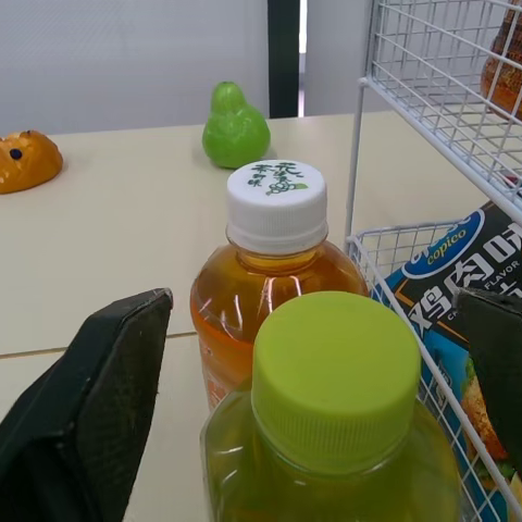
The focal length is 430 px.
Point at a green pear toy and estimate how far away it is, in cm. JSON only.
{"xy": [235, 129], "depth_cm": 44.5}
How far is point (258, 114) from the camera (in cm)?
46.1
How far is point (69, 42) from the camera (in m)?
0.638
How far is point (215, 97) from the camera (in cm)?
45.0
